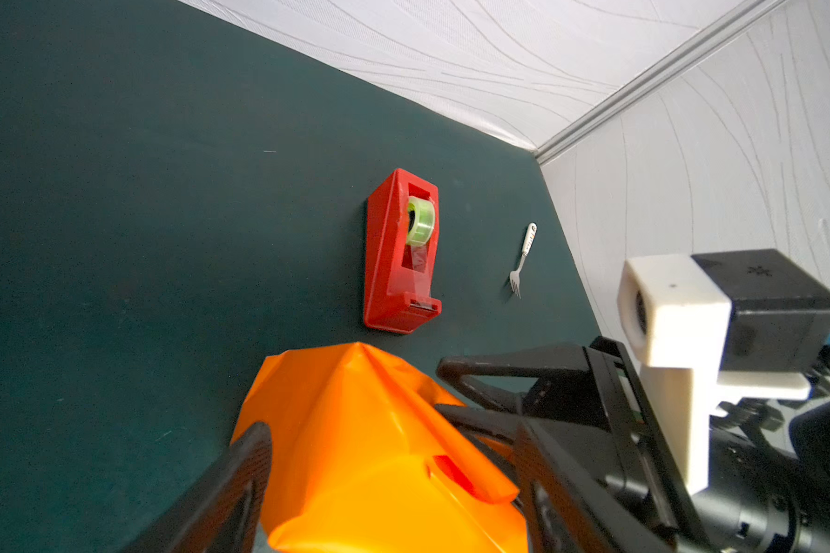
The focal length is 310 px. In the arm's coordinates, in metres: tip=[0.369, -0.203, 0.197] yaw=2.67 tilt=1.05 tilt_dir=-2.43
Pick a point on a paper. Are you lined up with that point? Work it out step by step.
Paper: pixel (361, 468)
Spot straight below the gripper: (247, 440)
Error right in the picture ≈ 0.017 m
Error up in the picture ≈ -0.008 m
Picture right, in the arm's axes = (cos(yaw), sin(yaw)) = (cos(2.67), sin(2.67)) = (-0.891, 0.454)
Picture up, in the arm's axes = (-sin(yaw), cos(yaw)) = (-0.454, -0.891)
Move = error right × picture right + error up × picture up = 0.017 × (-0.891, 0.454) + (-0.008) × (-0.454, -0.891) = (-0.012, 0.015) m
Goal = tip + move = (0.369, -0.203) + (-0.012, 0.015) = (0.357, -0.188) m
Distance to move = √((-0.012)² + 0.015²) = 0.019 m
Lined up (within 0.02 m)? 0.019 < 0.02, so yes
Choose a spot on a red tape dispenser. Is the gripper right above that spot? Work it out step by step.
Red tape dispenser: pixel (390, 265)
Spot straight below the gripper: (247, 440)
Error right in the picture ≈ 0.093 m
Error up in the picture ≈ 0.141 m
Picture right, in the arm's axes = (cos(yaw), sin(yaw)) = (cos(2.67), sin(2.67)) = (-0.891, 0.454)
Picture up, in the arm's axes = (-sin(yaw), cos(yaw)) = (-0.454, -0.891)
Move = error right × picture right + error up × picture up = 0.093 × (-0.891, 0.454) + 0.141 × (-0.454, -0.891) = (-0.147, -0.083) m
Goal = tip + move = (0.369, -0.203) + (-0.147, -0.083) = (0.222, -0.286) m
Distance to move = √((-0.147)² + (-0.083)²) = 0.169 m
Lined up (within 0.02 m)? 0.169 ≥ 0.02, so no
